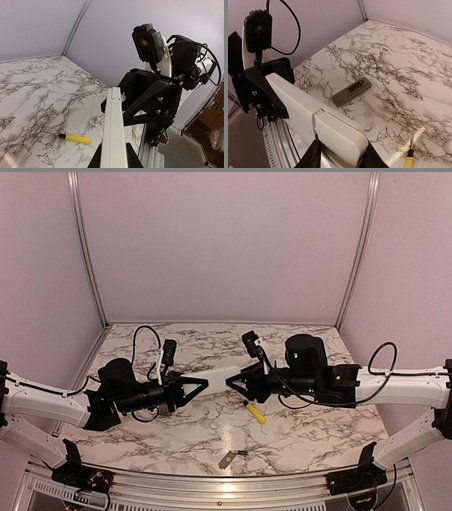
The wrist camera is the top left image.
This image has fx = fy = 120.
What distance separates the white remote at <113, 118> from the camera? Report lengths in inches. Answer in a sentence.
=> The white remote at <113, 118> lies at roughly 4 inches from the camera.
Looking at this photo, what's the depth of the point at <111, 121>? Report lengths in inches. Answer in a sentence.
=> The estimated depth of the point at <111, 121> from the camera is 4 inches.
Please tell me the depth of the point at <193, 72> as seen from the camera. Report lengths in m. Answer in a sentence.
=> The point at <193, 72> appears at a camera distance of 0.24 metres.
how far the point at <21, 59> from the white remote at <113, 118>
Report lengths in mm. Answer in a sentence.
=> The estimated distance from the white remote at <113, 118> to the point at <21, 59> is 658 millimetres.
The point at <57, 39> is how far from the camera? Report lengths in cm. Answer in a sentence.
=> Seen from the camera, the point at <57, 39> lies at a depth of 69 centimetres.
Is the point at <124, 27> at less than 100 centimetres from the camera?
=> yes
